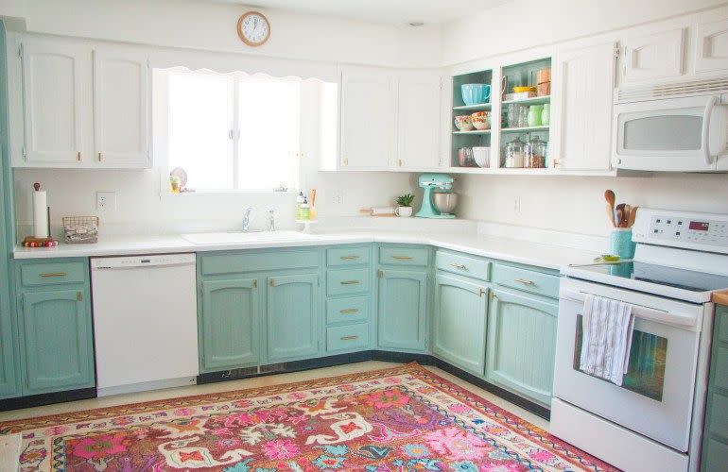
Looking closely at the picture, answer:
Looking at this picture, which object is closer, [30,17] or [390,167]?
[30,17]

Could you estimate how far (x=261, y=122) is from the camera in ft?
15.3

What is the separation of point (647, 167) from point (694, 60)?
0.53m

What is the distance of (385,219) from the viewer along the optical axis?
489cm

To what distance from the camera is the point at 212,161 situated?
4.52 meters

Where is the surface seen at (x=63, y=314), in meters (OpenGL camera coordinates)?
(-1.69, -0.44, -3.54)

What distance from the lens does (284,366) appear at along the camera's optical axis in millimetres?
4242

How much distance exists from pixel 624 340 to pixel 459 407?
1.18 metres

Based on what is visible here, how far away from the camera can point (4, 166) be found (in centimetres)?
339

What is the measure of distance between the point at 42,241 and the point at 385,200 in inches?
98.7

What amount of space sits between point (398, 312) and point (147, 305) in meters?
1.67

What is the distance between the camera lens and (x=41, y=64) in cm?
364

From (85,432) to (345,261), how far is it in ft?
6.19

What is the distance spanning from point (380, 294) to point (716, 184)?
2.17 m

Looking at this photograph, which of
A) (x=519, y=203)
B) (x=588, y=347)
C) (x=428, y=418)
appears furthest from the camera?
(x=519, y=203)

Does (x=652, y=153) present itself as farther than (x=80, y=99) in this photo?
No

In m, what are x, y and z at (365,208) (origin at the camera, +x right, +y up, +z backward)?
(0.01, 0.22, -5.00)

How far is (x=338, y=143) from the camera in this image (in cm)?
456

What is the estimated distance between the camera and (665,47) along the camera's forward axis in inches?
121

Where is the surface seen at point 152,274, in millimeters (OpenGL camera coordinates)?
(-1247, -226, -3725)

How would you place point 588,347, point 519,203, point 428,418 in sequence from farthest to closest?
point 519,203, point 428,418, point 588,347

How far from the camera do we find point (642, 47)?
3.20 m
